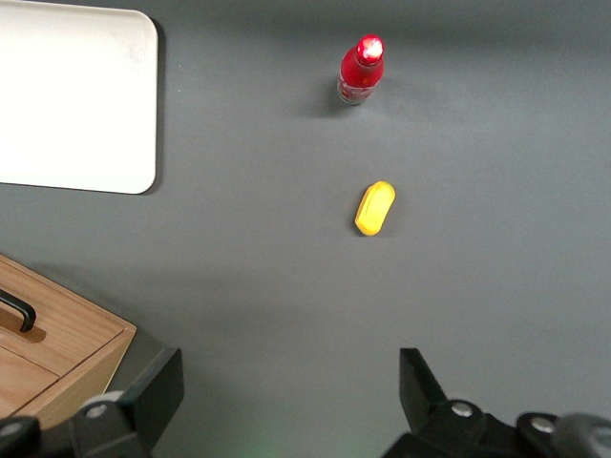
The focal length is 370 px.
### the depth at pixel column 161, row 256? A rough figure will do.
23in.

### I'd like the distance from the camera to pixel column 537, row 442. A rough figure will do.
3in.

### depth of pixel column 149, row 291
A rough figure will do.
24in.

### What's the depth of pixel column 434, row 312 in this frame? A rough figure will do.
24in.

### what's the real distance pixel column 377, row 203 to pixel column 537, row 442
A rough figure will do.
18in.

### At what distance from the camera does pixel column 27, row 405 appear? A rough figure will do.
17in.

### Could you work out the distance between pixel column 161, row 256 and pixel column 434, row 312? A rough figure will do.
18in.

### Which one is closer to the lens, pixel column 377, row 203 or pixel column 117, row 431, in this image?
Pixel column 117, row 431.

